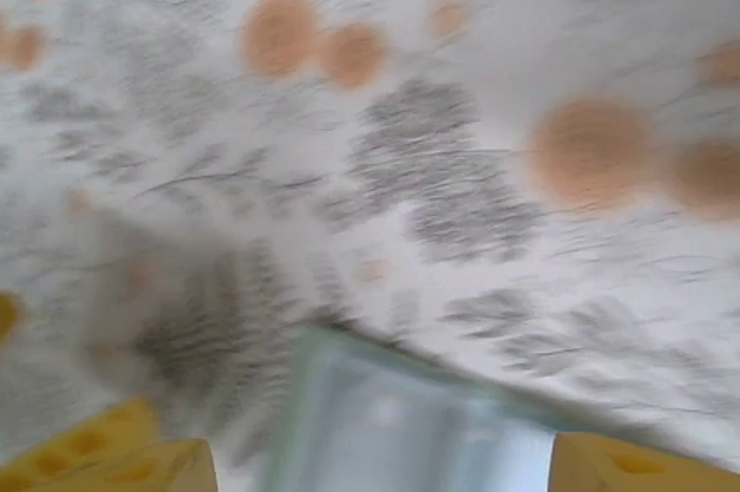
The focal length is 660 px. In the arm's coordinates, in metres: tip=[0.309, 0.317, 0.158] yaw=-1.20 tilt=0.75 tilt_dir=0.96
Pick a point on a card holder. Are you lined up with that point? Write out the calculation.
Card holder: pixel (404, 486)
Spot straight below the gripper: (577, 382)
Offset right in the picture ≈ -0.063 m
Offset up in the picture ≈ -0.039 m
Picture right, in the arm's axes = (cos(yaw), sin(yaw)) = (cos(-1.20), sin(-1.20)) = (0.362, -0.932)
Picture up, in the arm's axes = (-sin(yaw), cos(yaw)) = (0.932, 0.362)
Move = offset right × picture right + offset up × picture up = -0.063 × (0.362, -0.932) + (-0.039) × (0.932, 0.362) = (-0.059, 0.045) m
New position = tip + move = (0.309, 0.317) + (-0.059, 0.045) = (0.250, 0.362) m
Distance to move = √((-0.059)² + 0.045²) = 0.074 m
Lined up (within 0.02 m)? 0.074 ≥ 0.02, so no
